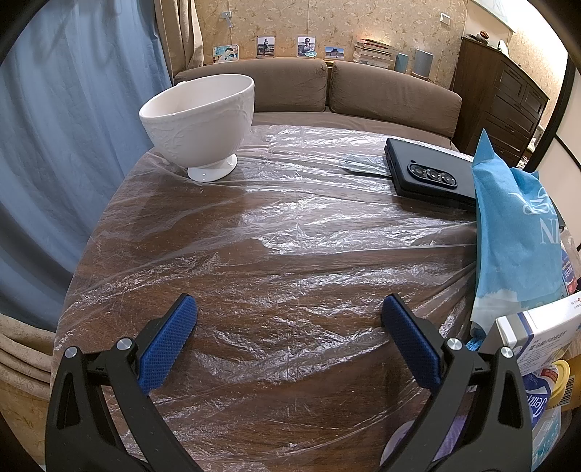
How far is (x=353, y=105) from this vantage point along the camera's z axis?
109.5 cm

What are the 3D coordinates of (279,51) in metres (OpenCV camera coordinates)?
(-0.046, -1.140, 1.023)

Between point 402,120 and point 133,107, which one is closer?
point 133,107

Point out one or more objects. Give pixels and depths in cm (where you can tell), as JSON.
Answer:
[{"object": "black phone", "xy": [432, 171]}, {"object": "blue curtain", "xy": [55, 145]}, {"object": "blue paper bag", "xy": [516, 232]}, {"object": "brown sofa", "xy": [327, 87], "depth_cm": 108.3}, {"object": "white footed bowl", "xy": [200, 120]}, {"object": "wooden table", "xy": [254, 276]}]

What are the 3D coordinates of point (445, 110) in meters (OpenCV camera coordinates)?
(1.013, -0.816, 0.990)

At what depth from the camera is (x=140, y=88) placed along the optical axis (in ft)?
2.322

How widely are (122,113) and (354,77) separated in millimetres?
1179

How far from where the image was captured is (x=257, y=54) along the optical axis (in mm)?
1028

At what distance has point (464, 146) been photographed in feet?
3.562

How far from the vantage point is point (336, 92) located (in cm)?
106.7

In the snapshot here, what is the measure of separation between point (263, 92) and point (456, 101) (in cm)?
124.1

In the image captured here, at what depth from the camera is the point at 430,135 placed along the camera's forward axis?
109.7cm

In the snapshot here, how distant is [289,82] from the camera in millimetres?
1016

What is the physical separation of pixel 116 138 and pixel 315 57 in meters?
1.196

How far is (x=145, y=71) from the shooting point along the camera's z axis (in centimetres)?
69.4

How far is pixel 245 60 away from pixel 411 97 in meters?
0.993

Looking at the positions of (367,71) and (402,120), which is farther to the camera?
(402,120)

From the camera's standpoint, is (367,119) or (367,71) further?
(367,119)
